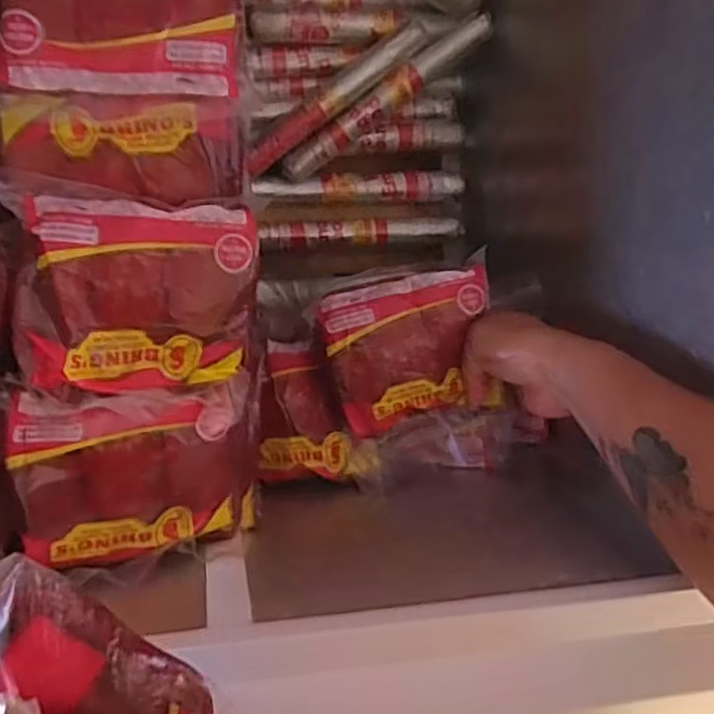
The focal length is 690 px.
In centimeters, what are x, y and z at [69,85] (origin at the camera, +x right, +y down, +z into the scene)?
(-14.9, -14.1, 33.2)

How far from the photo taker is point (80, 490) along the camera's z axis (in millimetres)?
355

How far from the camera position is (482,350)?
50.3cm

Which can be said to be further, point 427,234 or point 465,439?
point 427,234

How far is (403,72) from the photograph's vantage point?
62.4 centimetres

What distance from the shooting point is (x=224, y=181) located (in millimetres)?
389

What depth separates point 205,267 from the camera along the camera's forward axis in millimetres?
364

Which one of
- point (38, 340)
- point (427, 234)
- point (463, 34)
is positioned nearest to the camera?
point (38, 340)

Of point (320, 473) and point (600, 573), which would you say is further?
point (320, 473)

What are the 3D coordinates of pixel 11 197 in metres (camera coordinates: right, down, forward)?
(-0.178, -0.082, 0.331)

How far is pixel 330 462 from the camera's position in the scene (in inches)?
20.06

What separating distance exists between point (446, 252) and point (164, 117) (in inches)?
16.23

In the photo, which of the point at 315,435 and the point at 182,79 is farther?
the point at 315,435

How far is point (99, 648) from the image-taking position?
0.714 feet

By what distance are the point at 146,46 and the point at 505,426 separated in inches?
14.38

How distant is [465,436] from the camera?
0.535m

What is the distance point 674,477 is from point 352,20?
487 millimetres

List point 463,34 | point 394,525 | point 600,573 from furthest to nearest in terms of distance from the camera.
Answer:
point 463,34
point 394,525
point 600,573

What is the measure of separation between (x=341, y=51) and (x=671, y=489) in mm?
486

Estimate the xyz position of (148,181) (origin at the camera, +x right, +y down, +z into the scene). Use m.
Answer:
(-0.116, -0.097, 0.363)

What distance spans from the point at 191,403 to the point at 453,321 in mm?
207

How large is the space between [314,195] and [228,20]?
32.6cm

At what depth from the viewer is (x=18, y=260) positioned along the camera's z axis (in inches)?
13.30
